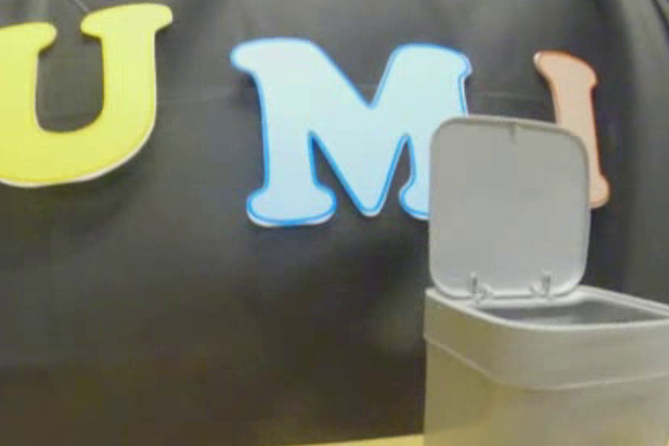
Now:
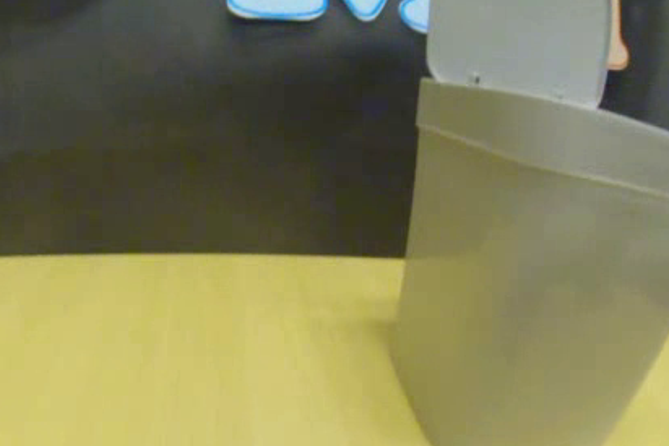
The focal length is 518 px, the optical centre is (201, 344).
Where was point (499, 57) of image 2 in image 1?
[490, 258]
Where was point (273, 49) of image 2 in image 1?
[290, 254]
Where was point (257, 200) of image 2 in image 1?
[285, 394]
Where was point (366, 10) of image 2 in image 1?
[370, 205]
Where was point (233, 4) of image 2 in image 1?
[252, 213]
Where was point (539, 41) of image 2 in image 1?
[524, 228]
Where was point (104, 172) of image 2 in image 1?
[145, 377]
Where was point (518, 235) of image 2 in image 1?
[513, 440]
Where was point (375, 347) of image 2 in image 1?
out of view
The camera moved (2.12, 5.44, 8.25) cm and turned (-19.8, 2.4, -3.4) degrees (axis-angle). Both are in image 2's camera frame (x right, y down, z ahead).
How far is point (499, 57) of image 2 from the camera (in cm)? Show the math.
Same point in image 1: (490, 258)
Lens distortion: too large to triangulate
Depth by eye: about 37.1 cm
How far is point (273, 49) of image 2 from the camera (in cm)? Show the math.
Same point in image 1: (290, 254)
Lens distortion: too large to triangulate
Depth by eye: about 59.7 cm
